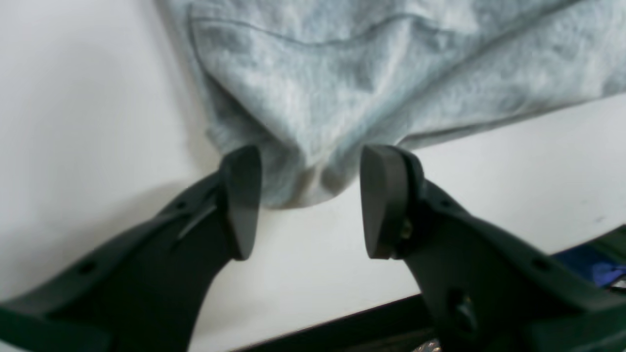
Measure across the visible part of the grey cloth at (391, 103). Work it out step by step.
True span ≈ 21.4 cm
Edge pixels: (205, 103), (575, 103)
Span in the image = 575 − 205 = 370 px
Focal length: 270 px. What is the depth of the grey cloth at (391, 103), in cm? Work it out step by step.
Distance from the camera = focal length × true span ÷ span in the image = 270 × 21.4 ÷ 370 = 15.6 cm
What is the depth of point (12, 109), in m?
0.184
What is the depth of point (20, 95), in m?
0.181
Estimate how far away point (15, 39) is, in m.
0.173
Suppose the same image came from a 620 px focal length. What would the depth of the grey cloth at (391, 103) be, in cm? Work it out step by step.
Distance from the camera = focal length × true span ÷ span in the image = 620 × 21.4 ÷ 370 = 35.9 cm
